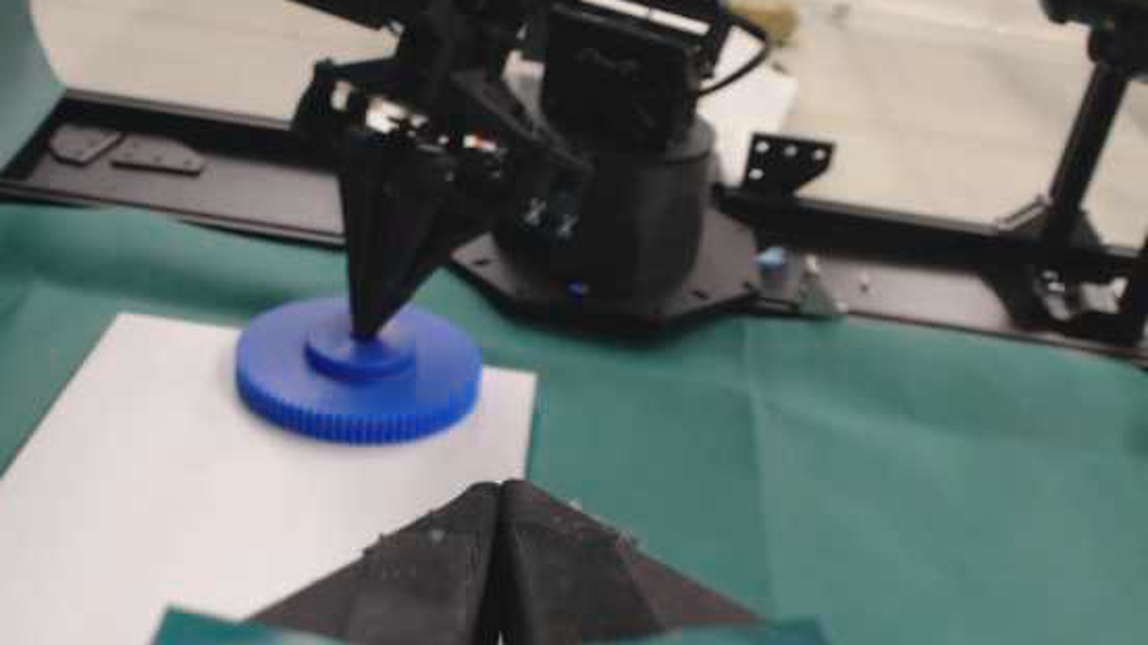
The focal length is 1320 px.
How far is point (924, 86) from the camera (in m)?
3.357
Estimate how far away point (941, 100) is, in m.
3.272
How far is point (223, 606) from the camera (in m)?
0.510
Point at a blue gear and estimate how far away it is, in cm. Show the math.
Location: (402, 385)
Edge pixels: (238, 358), (476, 385)
Apparent size = √((476 - 238)² + (385 - 358)²) = 240 px
Physical size ≈ 11.3 cm
Depth = focal length × physical size / apparent size = 1320 × 11.3 / 240 = 62.2 cm
